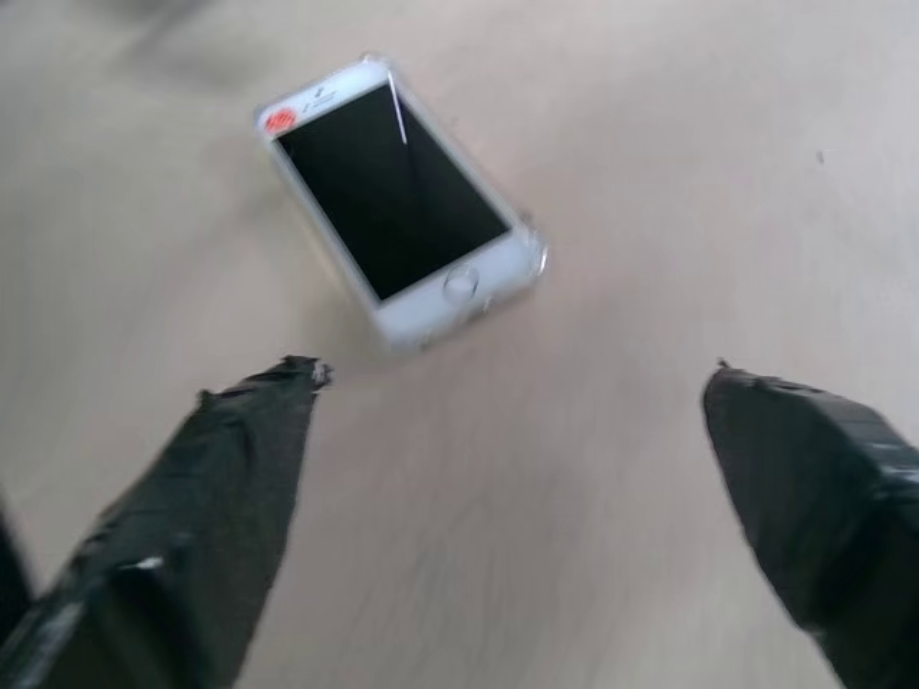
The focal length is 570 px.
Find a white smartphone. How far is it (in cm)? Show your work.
Pixel: (428, 243)
Endpoints: (327, 238), (463, 156)
Apparent size = √((463 − 327)² + (238 − 156)²) = 159 px
Real size ≈ 5.8 cm
Distance = focal length × real size ÷ apparent size = 570 × 5.8 ÷ 159 = 20.8 cm
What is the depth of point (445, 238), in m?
0.190
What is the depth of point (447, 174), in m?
0.202
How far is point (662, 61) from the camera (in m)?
0.218
